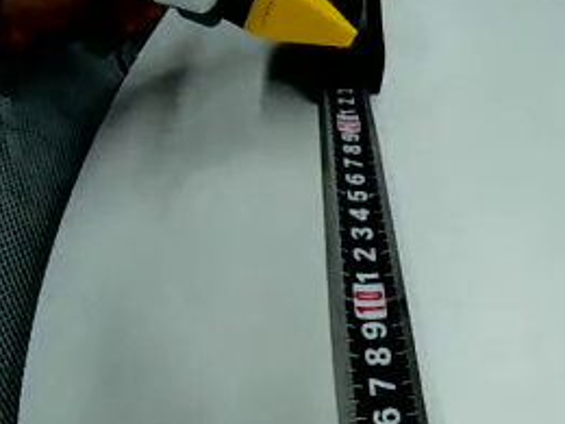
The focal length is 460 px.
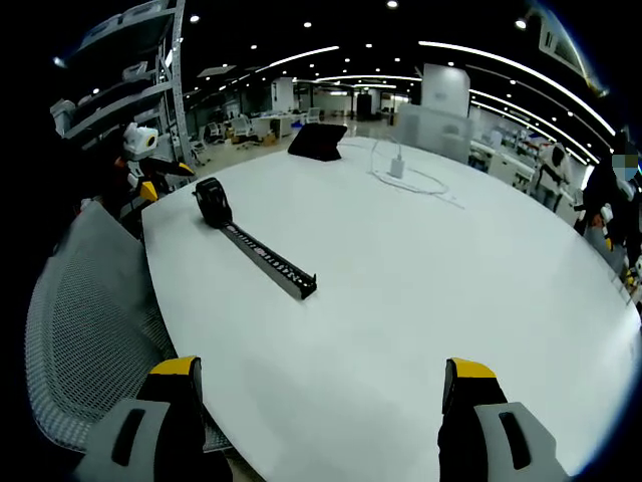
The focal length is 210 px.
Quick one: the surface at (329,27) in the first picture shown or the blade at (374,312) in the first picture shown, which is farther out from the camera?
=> The surface at (329,27) in the first picture shown.
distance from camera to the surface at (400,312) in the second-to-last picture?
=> 13.3 cm.
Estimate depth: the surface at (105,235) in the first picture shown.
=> 22.1 cm.
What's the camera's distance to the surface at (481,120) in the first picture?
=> 20.4 cm.
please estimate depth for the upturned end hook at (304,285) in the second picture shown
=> 24.0 cm.
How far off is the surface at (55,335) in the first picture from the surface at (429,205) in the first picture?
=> 17.3 cm.
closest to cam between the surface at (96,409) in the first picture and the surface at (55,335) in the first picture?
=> The surface at (96,409) in the first picture.
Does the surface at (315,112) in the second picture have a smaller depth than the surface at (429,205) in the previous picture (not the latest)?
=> No.
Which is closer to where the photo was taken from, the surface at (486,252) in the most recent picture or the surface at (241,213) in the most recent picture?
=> The surface at (486,252) in the most recent picture.
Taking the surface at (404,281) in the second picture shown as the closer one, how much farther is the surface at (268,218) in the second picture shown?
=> 10.9 cm.
